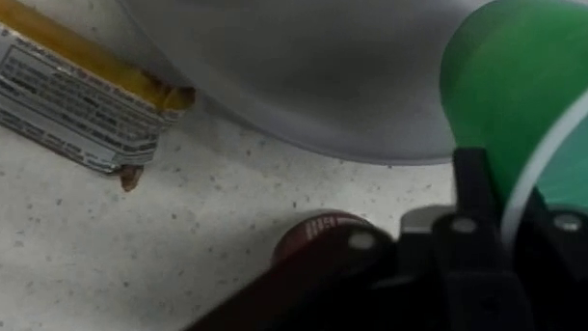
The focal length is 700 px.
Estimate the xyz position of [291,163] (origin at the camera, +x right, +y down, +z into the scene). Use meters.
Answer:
(-0.001, -0.001, 0.313)

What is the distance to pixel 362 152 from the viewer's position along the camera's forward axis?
297 mm

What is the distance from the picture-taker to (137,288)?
0.33 meters

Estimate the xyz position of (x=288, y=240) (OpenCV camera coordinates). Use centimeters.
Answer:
(-0.2, 3.3, 31.5)

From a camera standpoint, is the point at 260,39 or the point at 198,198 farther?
the point at 198,198

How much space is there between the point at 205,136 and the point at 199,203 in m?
0.03

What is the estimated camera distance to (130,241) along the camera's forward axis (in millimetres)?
324

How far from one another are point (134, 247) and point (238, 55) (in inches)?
4.05

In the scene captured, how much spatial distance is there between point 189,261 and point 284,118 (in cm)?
8.6

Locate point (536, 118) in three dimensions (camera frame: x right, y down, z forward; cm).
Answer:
(5.0, -1.0, 14.1)

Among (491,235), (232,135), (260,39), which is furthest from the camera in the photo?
(232,135)

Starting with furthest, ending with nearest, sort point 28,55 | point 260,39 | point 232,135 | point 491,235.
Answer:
1. point 232,135
2. point 260,39
3. point 28,55
4. point 491,235

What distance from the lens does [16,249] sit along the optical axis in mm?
321

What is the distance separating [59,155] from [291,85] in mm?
102

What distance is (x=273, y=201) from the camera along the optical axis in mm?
320

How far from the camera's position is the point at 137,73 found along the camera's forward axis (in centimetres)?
28.1

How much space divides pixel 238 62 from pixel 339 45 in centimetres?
4.2

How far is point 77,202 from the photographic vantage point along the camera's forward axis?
0.31 metres

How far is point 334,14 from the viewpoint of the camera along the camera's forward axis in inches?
11.12

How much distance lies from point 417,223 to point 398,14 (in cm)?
16.7

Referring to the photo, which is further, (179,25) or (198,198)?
(198,198)

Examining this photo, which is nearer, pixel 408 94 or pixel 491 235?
pixel 491 235

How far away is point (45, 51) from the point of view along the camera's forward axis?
0.26m
